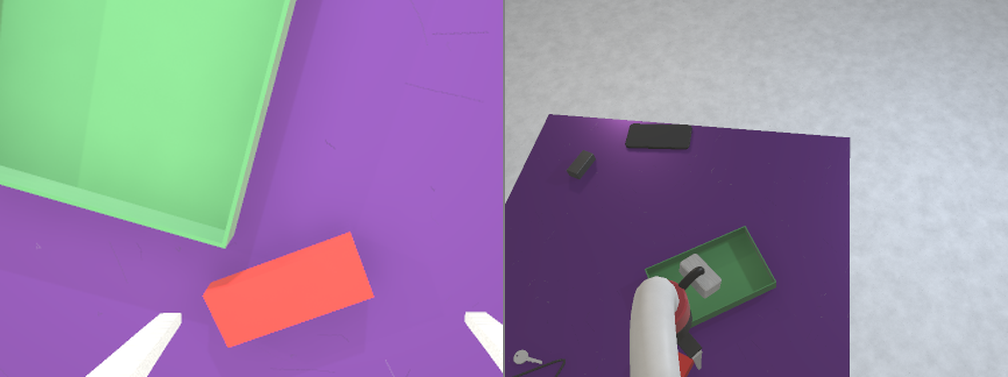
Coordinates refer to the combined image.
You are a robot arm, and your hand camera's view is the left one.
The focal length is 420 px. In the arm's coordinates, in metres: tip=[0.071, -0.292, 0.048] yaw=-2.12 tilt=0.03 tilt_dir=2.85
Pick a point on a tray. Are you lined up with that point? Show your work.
Tray: pixel (120, 39)
Going straight down, the gripper lands at: (318, 255)
Offset right in the image ≈ -0.101 m
Offset up in the image ≈ 0.110 m
Image right, in the arm's axes = (cos(yaw), sin(yaw)) = (cos(-2.12), sin(-2.12)) = (-0.522, -0.853)
Image up, in the arm's axes = (-sin(yaw), cos(yaw)) = (0.853, -0.522)
Move = offset right · image right + offset up · image up = -0.101 · (-0.522, -0.853) + 0.110 · (0.853, -0.522) = (0.147, 0.029) m
Goal = tip + move = (0.071, -0.292) + (0.147, 0.029) = (0.218, -0.263) m
Length of the move = √(0.147² + 0.029²) = 0.150 m
Lined up (within 0.02 m)? 0.150 ≥ 0.02, so no
